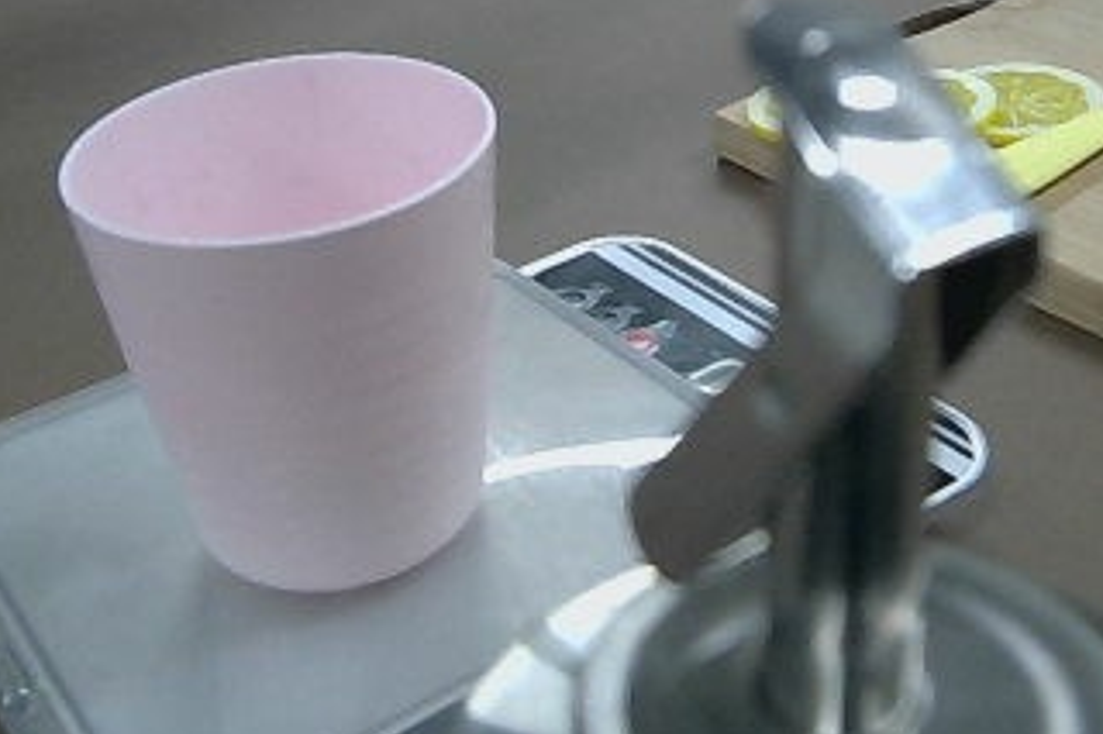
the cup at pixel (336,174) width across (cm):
6
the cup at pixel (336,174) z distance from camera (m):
0.32
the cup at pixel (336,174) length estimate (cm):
10
